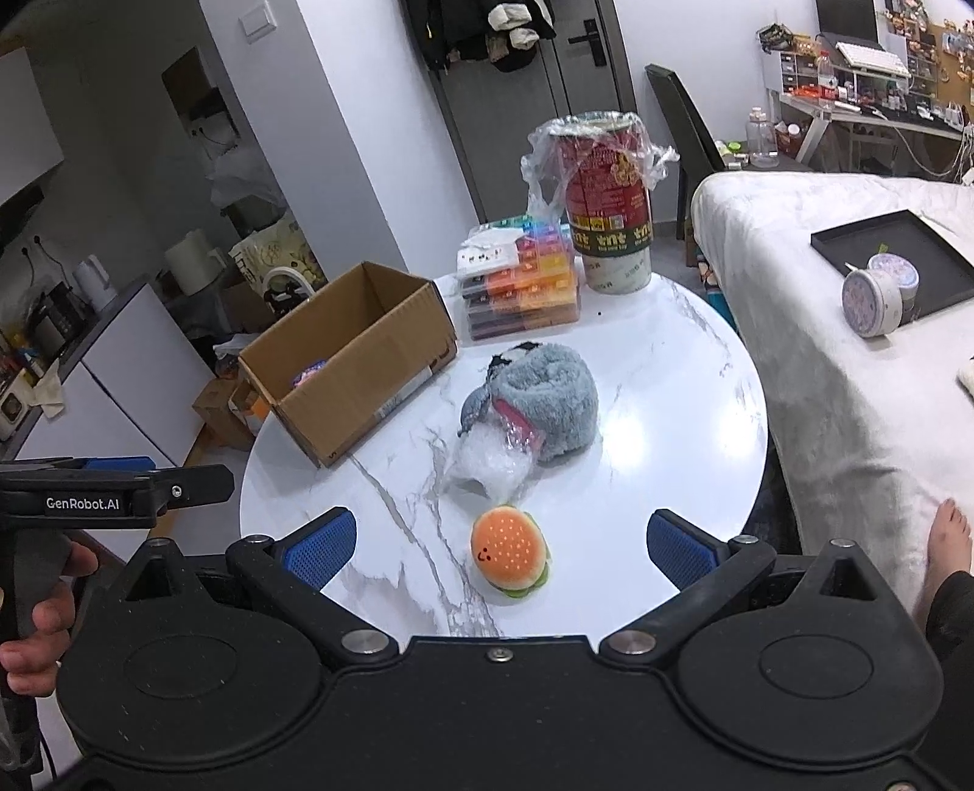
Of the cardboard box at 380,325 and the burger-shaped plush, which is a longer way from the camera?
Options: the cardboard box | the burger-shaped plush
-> the cardboard box
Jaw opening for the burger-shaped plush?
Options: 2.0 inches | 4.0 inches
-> 2.0 inches
